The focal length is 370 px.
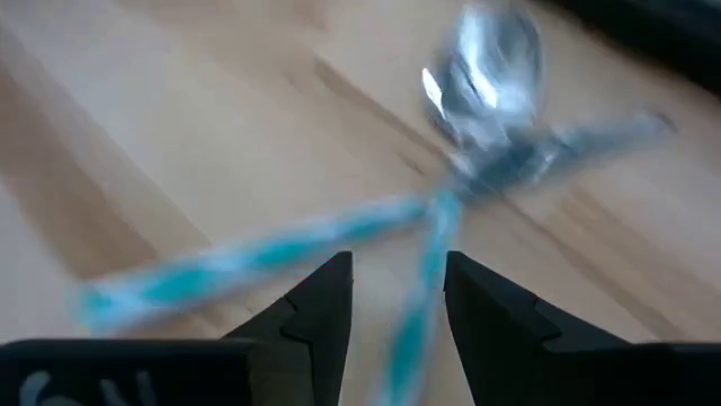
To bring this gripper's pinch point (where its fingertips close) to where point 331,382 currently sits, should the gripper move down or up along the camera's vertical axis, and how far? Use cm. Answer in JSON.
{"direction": "down", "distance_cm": 1.9}

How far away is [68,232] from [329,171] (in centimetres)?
10.6

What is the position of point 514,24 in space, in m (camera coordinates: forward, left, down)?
(0.142, -0.058, -0.070)

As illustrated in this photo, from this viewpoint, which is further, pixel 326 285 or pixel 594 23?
pixel 594 23

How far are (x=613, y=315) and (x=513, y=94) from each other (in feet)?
0.278

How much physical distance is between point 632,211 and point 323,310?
126mm

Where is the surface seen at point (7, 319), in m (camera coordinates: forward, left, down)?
(0.131, 0.130, 0.042)

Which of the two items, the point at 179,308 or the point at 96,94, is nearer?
the point at 179,308

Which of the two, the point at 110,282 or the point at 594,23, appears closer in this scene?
the point at 110,282

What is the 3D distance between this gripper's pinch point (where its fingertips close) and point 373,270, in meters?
0.023

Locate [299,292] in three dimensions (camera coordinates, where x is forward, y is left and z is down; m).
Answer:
(0.076, 0.014, 0.019)

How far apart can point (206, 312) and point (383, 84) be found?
4.56 inches

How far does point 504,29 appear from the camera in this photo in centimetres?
14.1

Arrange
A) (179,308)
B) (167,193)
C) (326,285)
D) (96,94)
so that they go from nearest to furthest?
(326,285)
(179,308)
(167,193)
(96,94)

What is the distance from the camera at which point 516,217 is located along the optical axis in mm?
135

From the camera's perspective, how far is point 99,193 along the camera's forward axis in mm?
148

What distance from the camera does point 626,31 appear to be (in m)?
0.157

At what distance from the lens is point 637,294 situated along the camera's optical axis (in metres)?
0.123

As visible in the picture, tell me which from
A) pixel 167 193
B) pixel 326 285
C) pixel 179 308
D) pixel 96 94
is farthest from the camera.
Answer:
pixel 96 94

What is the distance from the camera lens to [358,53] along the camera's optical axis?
168mm

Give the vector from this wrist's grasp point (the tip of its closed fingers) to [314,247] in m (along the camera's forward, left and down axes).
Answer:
(0.016, 0.028, -0.003)

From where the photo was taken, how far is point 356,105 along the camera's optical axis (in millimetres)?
157

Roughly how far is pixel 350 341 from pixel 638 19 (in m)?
0.175

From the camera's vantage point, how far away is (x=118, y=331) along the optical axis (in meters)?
0.126

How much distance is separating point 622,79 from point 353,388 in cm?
16.5

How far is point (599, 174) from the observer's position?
140mm

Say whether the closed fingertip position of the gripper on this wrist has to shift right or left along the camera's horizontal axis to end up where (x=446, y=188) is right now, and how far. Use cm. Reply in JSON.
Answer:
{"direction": "right", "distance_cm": 2.0}
